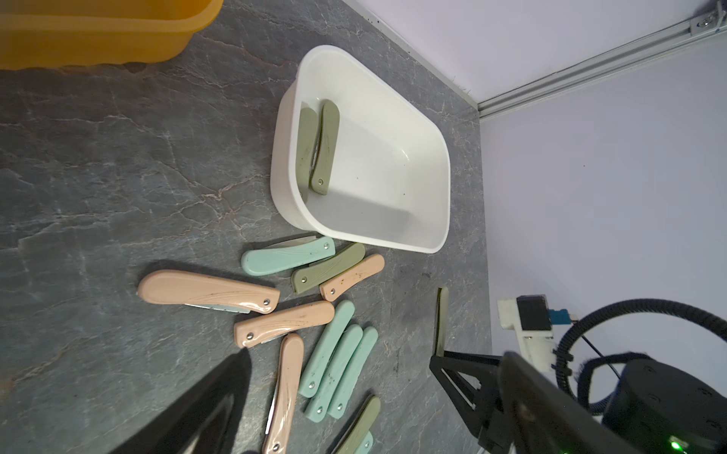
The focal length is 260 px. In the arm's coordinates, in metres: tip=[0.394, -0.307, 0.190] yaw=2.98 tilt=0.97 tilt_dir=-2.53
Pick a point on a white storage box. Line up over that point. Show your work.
White storage box: pixel (384, 205)
Where the gripper would land: (221, 313)
Gap right in the picture ~ 0.201 m
Gap up in the picture ~ 0.113 m
Picture right, in the arm's axes = (cos(yaw), sin(yaw)) = (cos(2.98), sin(2.98)) = (-0.987, 0.161)
Picture up, in the arm's axes = (-sin(yaw), cos(yaw)) = (-0.161, -0.987)
Move = gap right * picture right + gap up * picture up = 0.201 * (-0.987, 0.161) + 0.113 * (-0.161, -0.987) = (-0.217, -0.079) m
Goal = tip + move = (0.394, -0.307) + (-0.217, -0.079) = (0.177, -0.386) m
Length of the move = sqrt((-0.217)**2 + (-0.079)**2) = 0.231 m
Lined up already (within 0.02 m)? 0.231 >= 0.02, so no
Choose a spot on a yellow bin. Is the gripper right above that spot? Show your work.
Yellow bin: pixel (122, 35)
Where the gripper would land: (221, 313)
Gap right in the picture ~ -0.077 m
Gap up in the picture ~ 0.150 m
Picture right, in the arm's axes = (cos(yaw), sin(yaw)) = (cos(2.98), sin(2.98)) = (-0.987, 0.161)
Picture up, in the arm's axes = (-sin(yaw), cos(yaw)) = (-0.161, -0.987)
Move = gap right * picture right + gap up * picture up = -0.077 * (-0.987, 0.161) + 0.150 * (-0.161, -0.987) = (0.052, -0.160) m
Goal = tip + move = (0.394, -0.307) + (0.052, -0.160) = (0.446, -0.467) m
Length of the move = sqrt(0.052**2 + (-0.160)**2) = 0.168 m
Lined up (within 0.02 m)? 0.168 >= 0.02, so no
